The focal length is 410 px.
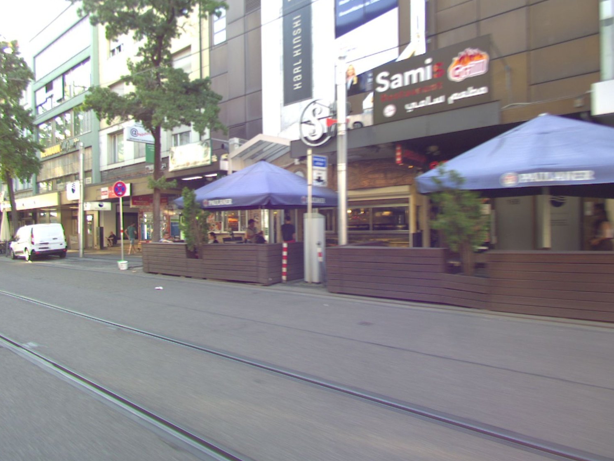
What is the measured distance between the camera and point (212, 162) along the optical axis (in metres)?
15.3

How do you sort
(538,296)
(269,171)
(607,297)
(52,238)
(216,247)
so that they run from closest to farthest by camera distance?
(607,297)
(538,296)
(216,247)
(269,171)
(52,238)

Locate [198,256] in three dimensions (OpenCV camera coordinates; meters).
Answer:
(-3.47, 0.81, 12.92)

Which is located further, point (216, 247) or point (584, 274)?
point (216, 247)

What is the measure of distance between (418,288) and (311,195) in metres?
4.86

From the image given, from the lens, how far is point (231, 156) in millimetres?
15386

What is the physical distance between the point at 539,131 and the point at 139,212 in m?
21.1

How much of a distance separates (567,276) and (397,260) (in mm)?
2700

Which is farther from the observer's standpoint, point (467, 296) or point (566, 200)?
point (566, 200)

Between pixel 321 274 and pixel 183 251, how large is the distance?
451 centimetres

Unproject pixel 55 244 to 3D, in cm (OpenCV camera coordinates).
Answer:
(-1307, 68, 2073)

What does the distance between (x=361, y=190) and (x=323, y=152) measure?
87.5 inches

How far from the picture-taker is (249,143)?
48.3 feet

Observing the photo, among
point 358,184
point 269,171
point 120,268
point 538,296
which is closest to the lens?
point 538,296

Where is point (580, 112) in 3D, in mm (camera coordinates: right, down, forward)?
(5643, -2373, 8774)

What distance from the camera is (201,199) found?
11.8 metres

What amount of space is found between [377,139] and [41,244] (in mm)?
18100

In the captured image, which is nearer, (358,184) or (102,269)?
(358,184)

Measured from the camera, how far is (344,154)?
41.4 ft

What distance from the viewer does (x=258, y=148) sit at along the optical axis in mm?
15383

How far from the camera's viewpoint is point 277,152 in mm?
16466

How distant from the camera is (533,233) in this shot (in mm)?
11603

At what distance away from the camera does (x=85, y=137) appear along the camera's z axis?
88.6 ft
